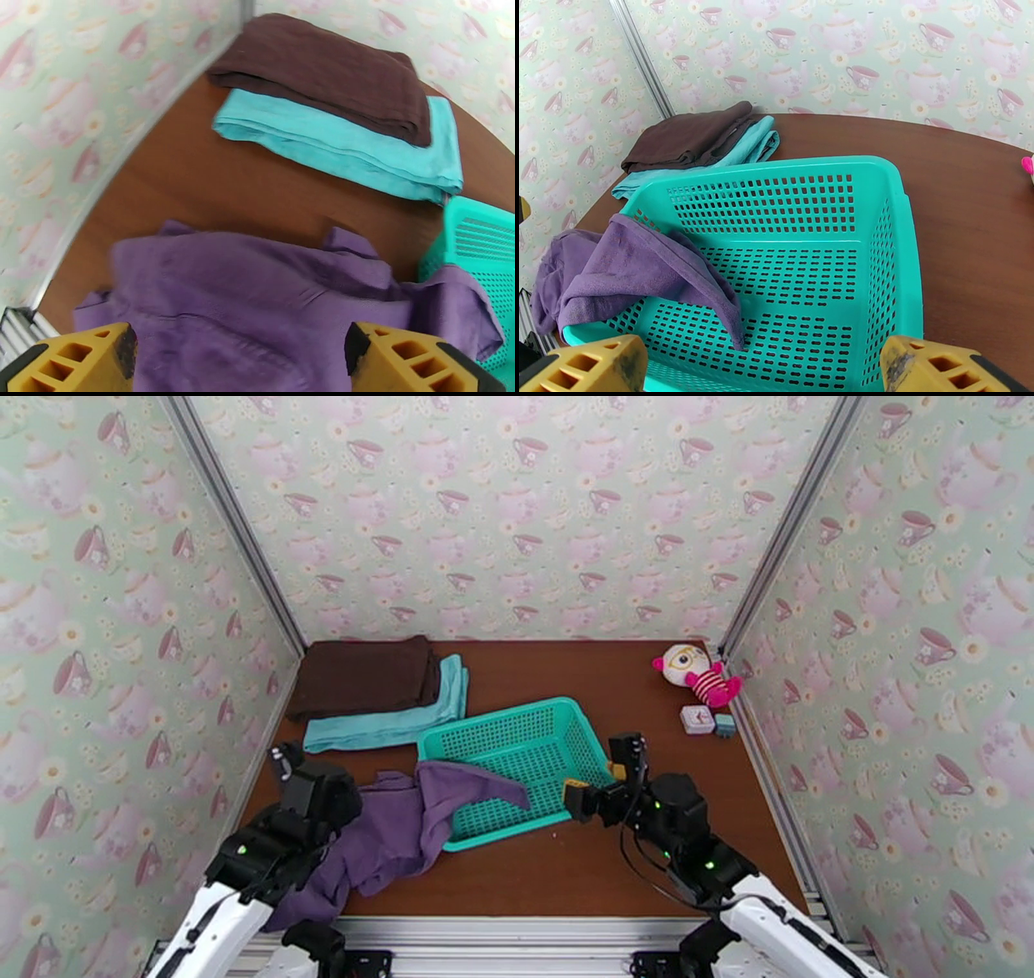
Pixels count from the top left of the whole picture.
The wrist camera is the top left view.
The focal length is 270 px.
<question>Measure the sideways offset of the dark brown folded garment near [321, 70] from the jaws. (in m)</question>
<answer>right: 0.11 m</answer>
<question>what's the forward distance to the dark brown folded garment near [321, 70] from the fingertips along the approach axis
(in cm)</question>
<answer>approximately 34 cm</answer>
